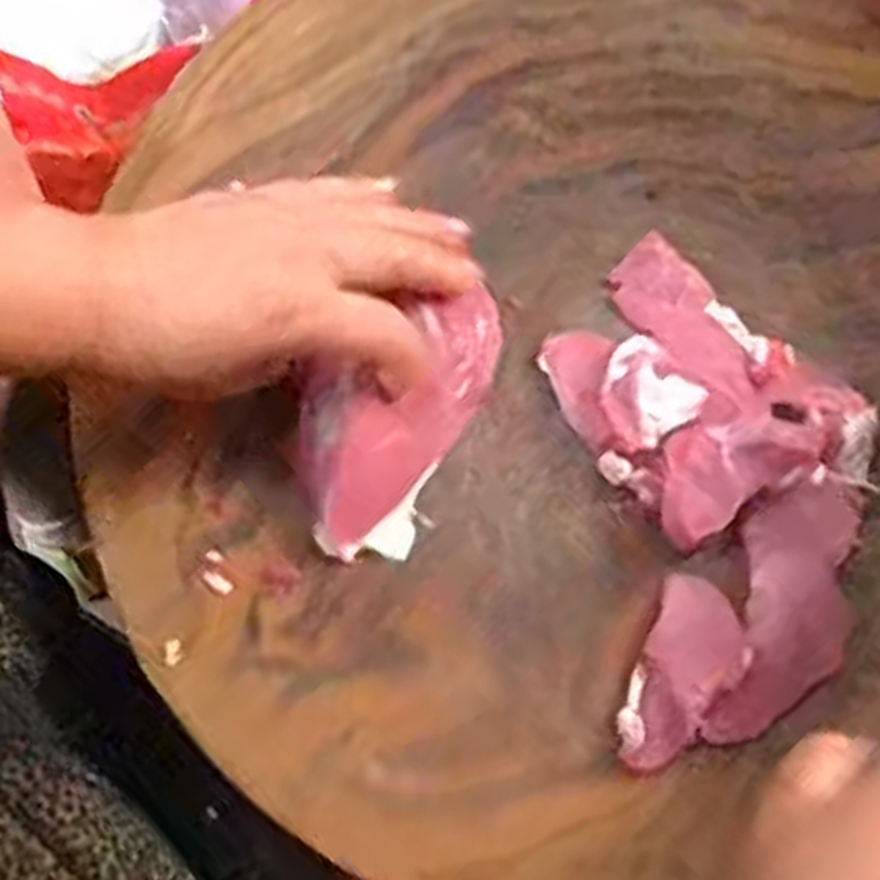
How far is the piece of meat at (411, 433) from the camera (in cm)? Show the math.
Endpoints: (478, 284), (343, 562)
Actual span ~ 12.6 cm
Apparent span = sqrt((478 - 343)**2 + (562 - 284)**2) = 309 px
Focal length ~ 1190 px
Distance = focal length * actual span / apparent span = 1190 * 12.6 / 309 = 48.5 cm
